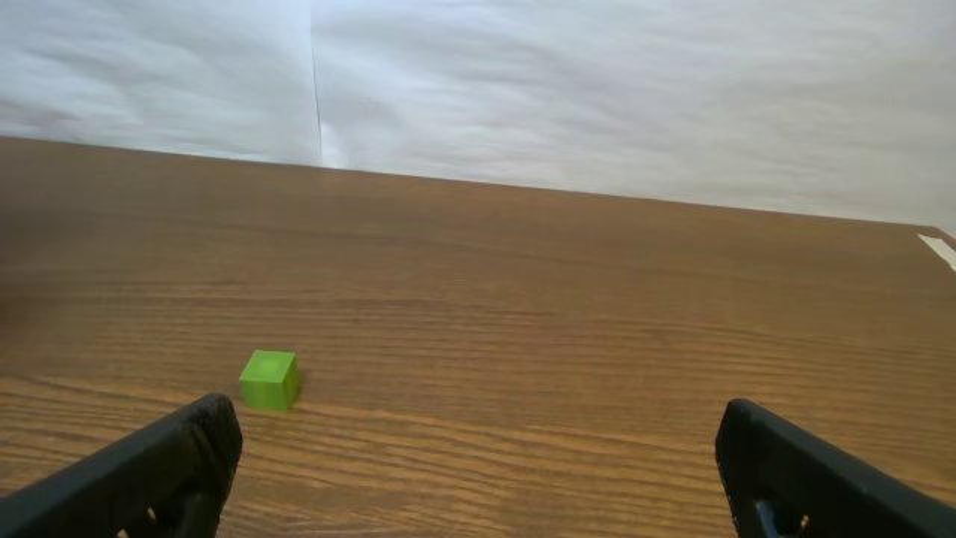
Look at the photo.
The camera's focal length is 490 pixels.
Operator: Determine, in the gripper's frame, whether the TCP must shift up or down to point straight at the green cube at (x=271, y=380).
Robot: down
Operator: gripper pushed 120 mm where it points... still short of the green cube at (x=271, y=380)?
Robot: yes
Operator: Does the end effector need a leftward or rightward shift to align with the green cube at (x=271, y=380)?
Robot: left
